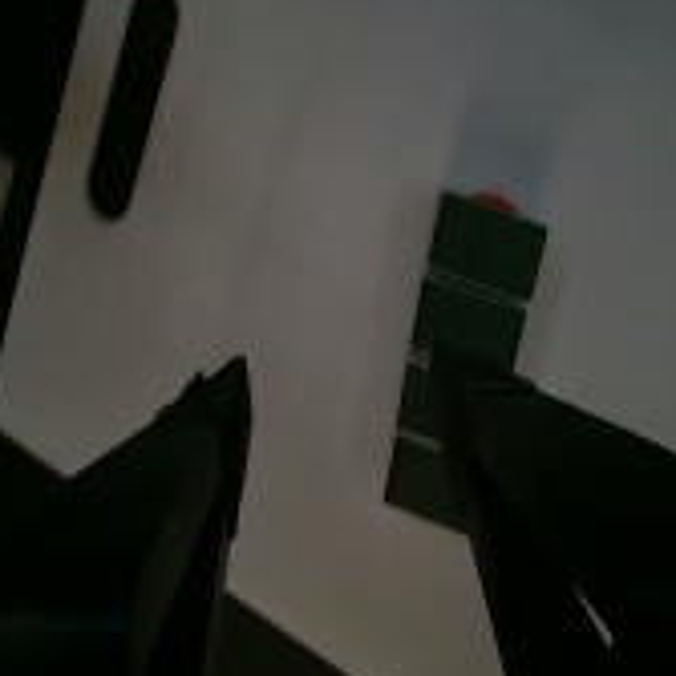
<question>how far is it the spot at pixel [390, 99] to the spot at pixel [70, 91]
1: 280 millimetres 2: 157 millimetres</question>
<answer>2</answer>
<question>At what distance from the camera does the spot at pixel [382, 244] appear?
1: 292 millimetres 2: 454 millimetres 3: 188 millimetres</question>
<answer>1</answer>
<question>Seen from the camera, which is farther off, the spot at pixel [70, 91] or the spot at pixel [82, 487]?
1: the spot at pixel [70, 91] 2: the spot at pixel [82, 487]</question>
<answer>1</answer>
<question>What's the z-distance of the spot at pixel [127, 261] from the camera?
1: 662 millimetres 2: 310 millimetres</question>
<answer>2</answer>
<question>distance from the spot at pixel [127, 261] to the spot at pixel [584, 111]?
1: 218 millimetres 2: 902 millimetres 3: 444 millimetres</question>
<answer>1</answer>
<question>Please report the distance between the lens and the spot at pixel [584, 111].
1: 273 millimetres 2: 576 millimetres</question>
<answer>1</answer>
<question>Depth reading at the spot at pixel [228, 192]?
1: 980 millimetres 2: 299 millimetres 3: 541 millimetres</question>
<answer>2</answer>
